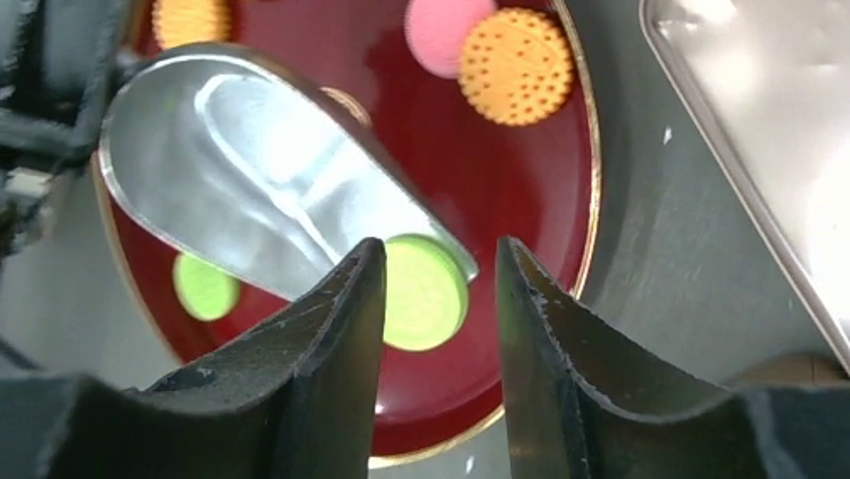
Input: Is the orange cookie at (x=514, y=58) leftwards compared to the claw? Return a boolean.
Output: false
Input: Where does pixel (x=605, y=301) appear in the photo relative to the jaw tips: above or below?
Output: below
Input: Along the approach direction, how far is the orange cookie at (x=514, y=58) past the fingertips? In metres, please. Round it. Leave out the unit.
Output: 0.13
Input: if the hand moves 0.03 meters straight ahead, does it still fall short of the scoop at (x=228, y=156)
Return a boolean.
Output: true
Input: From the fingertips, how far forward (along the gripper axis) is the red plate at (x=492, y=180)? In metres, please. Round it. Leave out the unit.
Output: 0.11
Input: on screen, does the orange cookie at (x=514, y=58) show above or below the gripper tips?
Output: above
